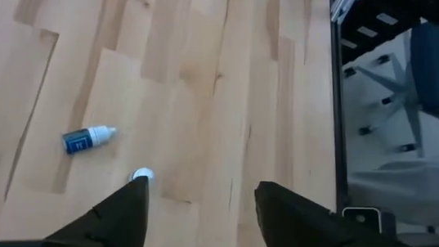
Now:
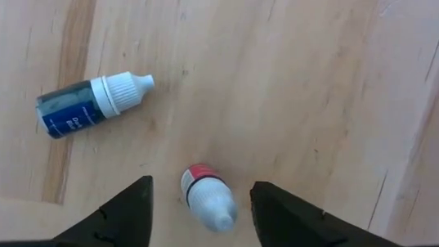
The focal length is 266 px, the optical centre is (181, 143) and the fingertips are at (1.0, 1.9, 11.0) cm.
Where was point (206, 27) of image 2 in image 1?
[139, 109]
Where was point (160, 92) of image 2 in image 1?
[118, 136]
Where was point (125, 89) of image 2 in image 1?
[104, 133]
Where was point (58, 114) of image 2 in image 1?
[73, 141]
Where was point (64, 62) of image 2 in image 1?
[72, 120]
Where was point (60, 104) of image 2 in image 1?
[74, 136]
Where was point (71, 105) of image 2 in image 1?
[79, 137]
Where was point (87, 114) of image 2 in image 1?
[86, 142]
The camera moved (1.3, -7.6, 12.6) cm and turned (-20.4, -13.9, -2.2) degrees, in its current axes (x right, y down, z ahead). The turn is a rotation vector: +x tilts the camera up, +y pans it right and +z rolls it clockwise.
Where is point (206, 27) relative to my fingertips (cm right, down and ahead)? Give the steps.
Same point in image 1: (139, 109)
Lens distortion: small, but there's too little parallax to triangulate reliably
Depth by eye ≈ 12.4 cm
Right of the camera = (x - centre x) · depth / focal length = (206 - 181) · 12.4 / 266 = 1.2 cm
Down from the camera = (y - centre y) · depth / focal length = (27 - 143) · 12.4 / 266 = -5.4 cm
From the fingertips = (right, down, depth) - fingertips = (1.2, -5.4, 12.4) - (1.0, 1.9, 11.0) = (0.2, -7.3, 1.4) cm
Between the fingers? no
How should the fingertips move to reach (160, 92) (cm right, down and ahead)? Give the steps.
Same point in image 1: (118, 136)
Lens distortion: small
With the camera's turn undone = (118, 136) rotated by (20.4, 13.9, 2.2) degrees = (184, 36)
Shift in y = 36 - 92 = -56 px
Pixels from centre = 36 - 143 = -107 px
Depth = (focal length · move down - pixels from centre · move ahead) / shift = (266 · (-7.6) - (-107) · 12.6) / (-56) = (-2021.6 - (-1348.2)) / (-56) = -673.4 / (-56) = 12.0 cm
Right of the camera = (x - centre x) · depth / focal length = (160 - 181) · 12.0 / 266 = -0.9 cm
Down from the camera = (y - centre y) · depth / focal length = (92 - 143) · 12.0 / 266 = -2.3 cm
From the fingertips = (right, down, depth) - fingertips = (-0.9, -2.3, 12.0) - (1.0, 1.9, 11.0) = (-1.9, -4.2, 1.0) cm
Between the fingers? no
